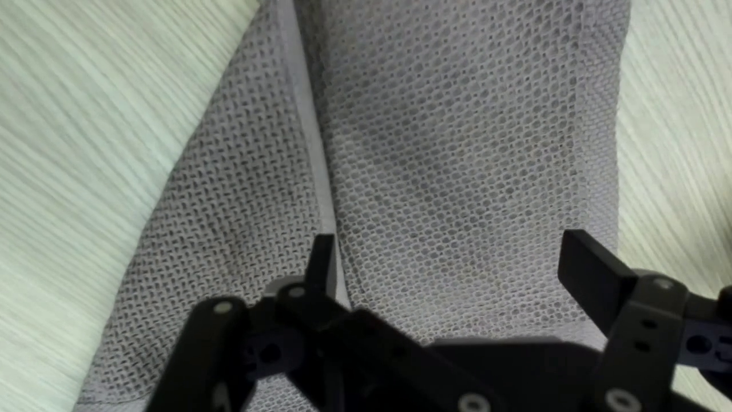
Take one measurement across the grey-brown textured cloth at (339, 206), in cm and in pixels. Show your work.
Actual size ~ 23.7 cm
Edges: (156, 206), (616, 206)
Size in the image = 616 - 156 = 460 px
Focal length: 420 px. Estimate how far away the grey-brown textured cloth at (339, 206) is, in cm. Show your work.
Depth = focal length * actual size / size in the image = 420 * 23.7 / 460 = 21.6 cm
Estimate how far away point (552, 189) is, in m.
0.222
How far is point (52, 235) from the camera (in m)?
0.217
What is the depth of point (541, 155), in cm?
21.4
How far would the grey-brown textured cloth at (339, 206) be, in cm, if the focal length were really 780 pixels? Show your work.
Depth = focal length * actual size / size in the image = 780 * 23.7 / 460 = 40.2 cm
